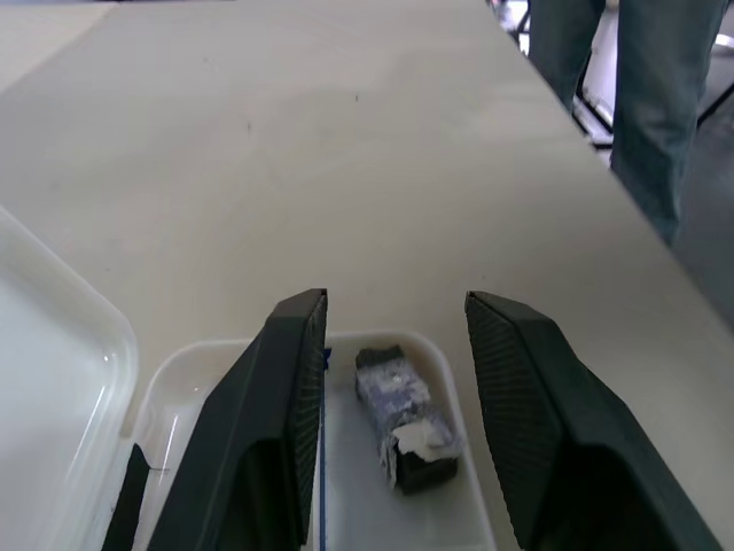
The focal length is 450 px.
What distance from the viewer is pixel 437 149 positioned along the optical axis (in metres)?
0.23

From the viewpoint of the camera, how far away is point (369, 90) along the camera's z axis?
29.1 cm

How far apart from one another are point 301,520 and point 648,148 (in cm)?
98.1

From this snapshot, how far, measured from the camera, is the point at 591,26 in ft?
2.92

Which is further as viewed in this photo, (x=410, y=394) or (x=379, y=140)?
(x=379, y=140)

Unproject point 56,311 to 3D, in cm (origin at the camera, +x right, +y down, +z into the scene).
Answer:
(-9.1, 1.0, 13.2)

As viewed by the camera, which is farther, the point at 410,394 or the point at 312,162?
the point at 312,162

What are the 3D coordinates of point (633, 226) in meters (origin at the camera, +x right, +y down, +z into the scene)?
(0.111, -0.021, 0.186)

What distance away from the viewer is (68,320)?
0.13 m

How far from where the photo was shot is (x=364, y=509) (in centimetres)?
10.9

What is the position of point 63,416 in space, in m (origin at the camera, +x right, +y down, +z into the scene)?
(-0.080, 0.037, 0.118)

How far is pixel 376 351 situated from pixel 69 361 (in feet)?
0.28

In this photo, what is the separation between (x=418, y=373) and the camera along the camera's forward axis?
132 mm

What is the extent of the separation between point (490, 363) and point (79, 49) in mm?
422

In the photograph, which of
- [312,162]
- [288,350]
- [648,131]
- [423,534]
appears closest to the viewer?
[288,350]

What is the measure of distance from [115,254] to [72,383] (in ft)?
0.21

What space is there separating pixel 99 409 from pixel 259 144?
161 millimetres

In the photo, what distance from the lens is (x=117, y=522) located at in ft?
0.35

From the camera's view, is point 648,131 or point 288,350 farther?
point 648,131

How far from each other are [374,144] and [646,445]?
204 mm

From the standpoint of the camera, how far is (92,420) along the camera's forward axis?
0.12m

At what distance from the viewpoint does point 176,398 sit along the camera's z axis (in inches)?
5.01

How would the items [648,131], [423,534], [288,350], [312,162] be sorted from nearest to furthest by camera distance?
[288,350]
[423,534]
[312,162]
[648,131]
